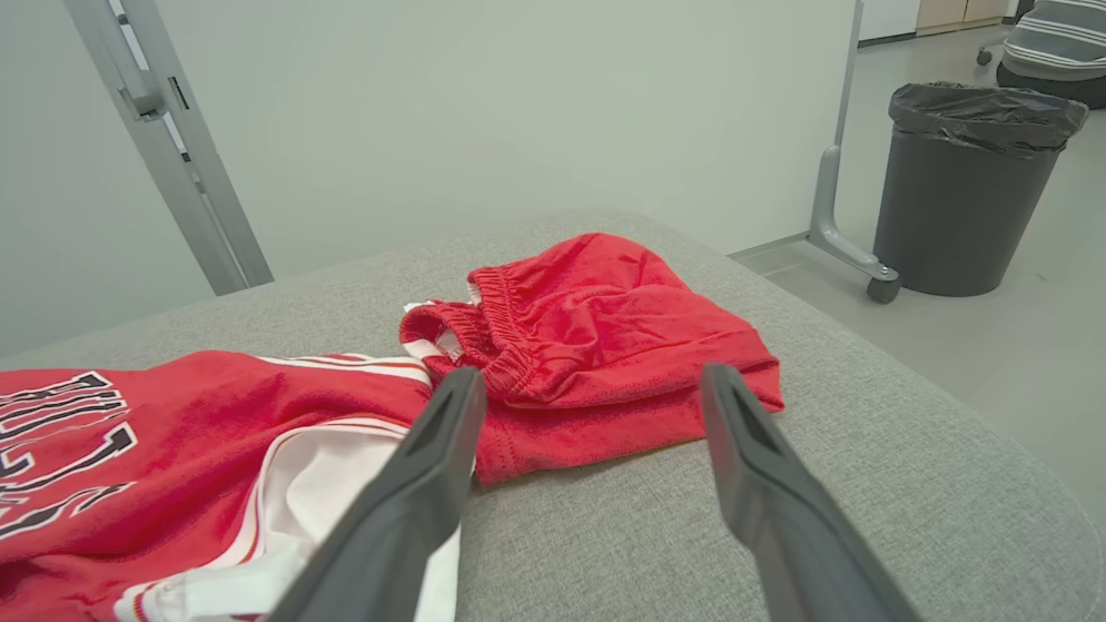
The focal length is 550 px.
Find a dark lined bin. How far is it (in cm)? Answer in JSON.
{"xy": [967, 207], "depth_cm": 92.0}
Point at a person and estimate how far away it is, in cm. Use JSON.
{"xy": [1095, 7], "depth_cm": 186.1}
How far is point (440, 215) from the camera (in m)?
0.786
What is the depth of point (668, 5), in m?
0.771
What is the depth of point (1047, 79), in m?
1.972
